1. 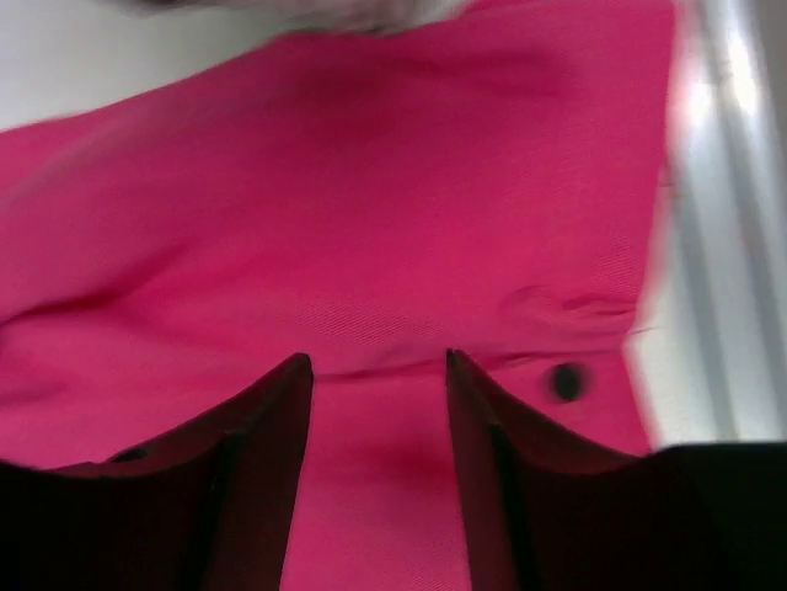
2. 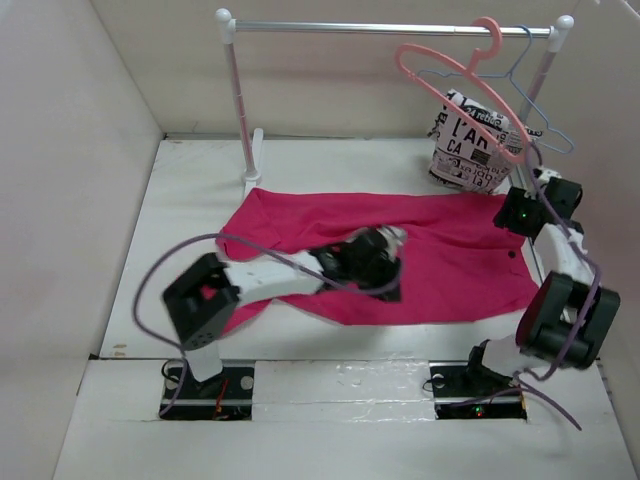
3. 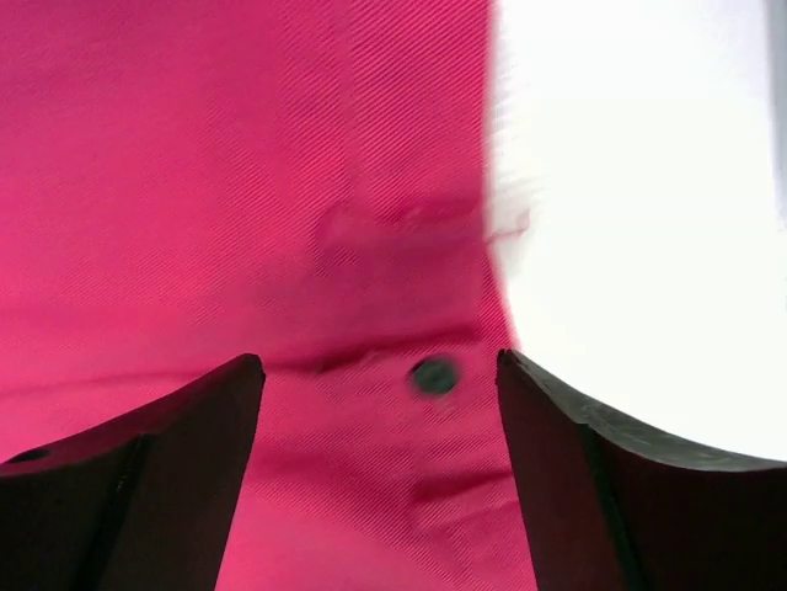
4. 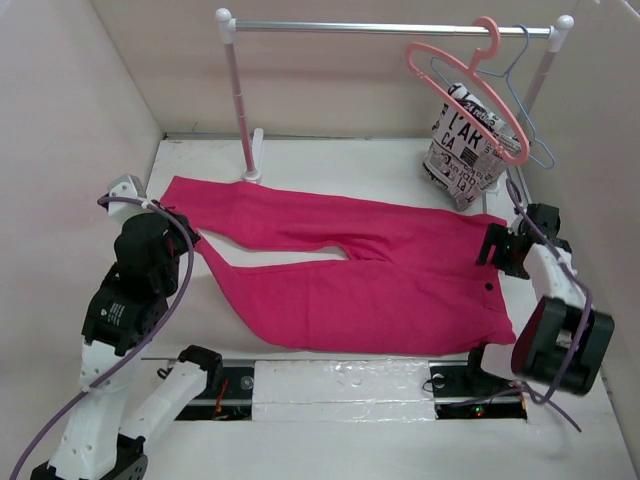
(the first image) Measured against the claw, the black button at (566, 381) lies right.
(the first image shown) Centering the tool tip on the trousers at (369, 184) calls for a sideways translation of 8 millimeters to the left.
